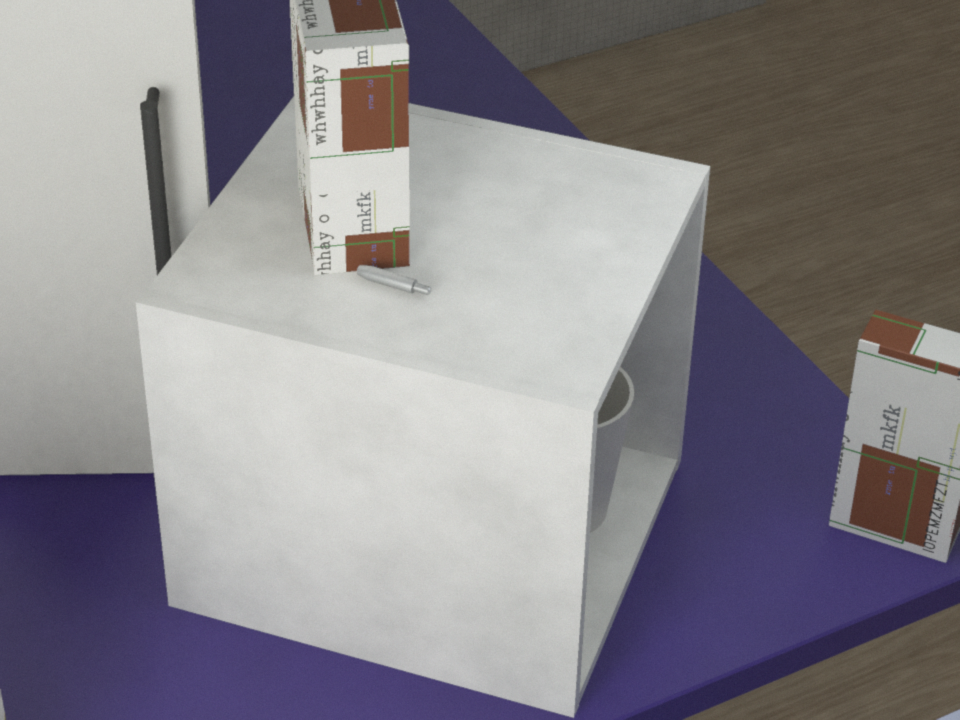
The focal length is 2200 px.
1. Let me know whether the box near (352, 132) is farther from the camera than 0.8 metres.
yes
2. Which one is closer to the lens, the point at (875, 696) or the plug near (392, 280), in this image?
plug near (392, 280)
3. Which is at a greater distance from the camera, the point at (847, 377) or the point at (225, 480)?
point at (847, 377)
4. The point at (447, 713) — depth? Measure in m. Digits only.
1.45
